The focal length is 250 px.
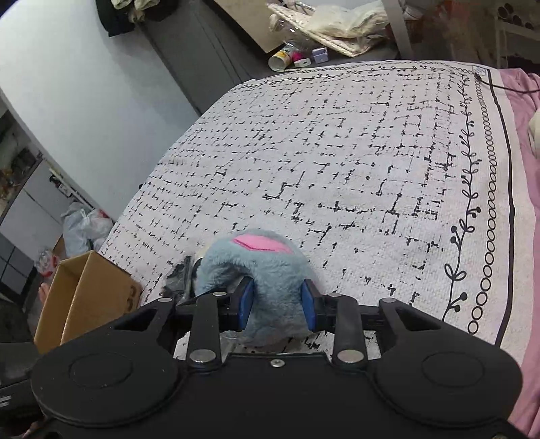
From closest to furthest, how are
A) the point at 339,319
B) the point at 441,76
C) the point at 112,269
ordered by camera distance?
the point at 339,319 → the point at 112,269 → the point at 441,76

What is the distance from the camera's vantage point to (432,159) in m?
0.223

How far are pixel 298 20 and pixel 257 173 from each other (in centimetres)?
61.0

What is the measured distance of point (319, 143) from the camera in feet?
1.079

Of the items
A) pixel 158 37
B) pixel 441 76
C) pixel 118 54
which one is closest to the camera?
pixel 441 76

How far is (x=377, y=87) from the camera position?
36.1 centimetres

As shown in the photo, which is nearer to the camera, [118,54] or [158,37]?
[118,54]

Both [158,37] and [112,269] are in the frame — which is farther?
[158,37]

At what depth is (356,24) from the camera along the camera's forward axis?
1.699 feet

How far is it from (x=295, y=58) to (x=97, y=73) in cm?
112.6

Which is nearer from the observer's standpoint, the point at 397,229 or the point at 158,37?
the point at 397,229

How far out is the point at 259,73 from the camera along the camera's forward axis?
715 millimetres

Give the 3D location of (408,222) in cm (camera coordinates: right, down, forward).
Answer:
(10.9, 0.0, 18.9)

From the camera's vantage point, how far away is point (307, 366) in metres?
0.054

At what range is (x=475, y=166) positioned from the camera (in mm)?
193

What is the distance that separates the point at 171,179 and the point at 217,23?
576 millimetres

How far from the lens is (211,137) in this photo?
0.490m

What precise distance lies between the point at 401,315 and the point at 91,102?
1.544 m

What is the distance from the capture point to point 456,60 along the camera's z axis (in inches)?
19.87

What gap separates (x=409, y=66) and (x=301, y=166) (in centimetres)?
31.2

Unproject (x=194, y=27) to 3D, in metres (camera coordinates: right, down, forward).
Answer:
(-0.443, -1.036, 0.984)

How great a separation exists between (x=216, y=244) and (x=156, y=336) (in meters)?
0.098

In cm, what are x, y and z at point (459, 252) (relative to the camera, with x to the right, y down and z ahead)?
(14.2, 2.3, 15.9)
